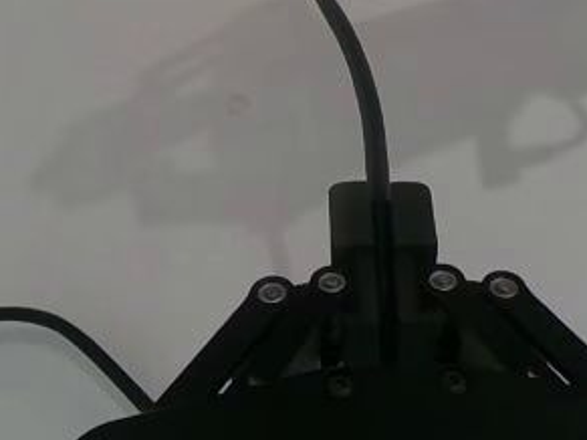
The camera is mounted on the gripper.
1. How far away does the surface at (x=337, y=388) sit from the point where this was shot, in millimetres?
118 mm
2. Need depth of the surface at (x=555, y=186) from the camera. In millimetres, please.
249 mm
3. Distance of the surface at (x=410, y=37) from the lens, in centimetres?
28.7 cm
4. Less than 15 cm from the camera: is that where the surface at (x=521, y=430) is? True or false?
true
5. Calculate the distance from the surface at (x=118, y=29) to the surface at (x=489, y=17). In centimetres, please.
15.7 cm
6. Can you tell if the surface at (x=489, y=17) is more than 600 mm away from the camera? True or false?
false
